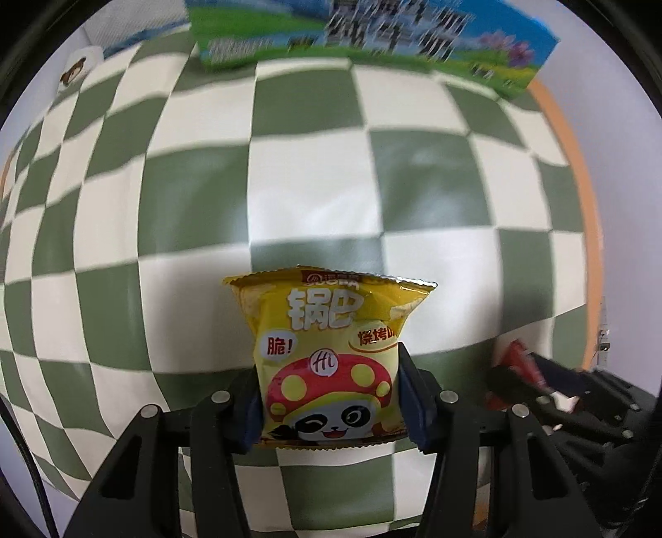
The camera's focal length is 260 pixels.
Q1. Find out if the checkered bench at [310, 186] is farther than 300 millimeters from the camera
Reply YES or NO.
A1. NO

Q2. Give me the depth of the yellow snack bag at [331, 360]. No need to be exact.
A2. ~80 millimeters

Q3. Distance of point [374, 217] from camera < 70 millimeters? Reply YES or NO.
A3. NO

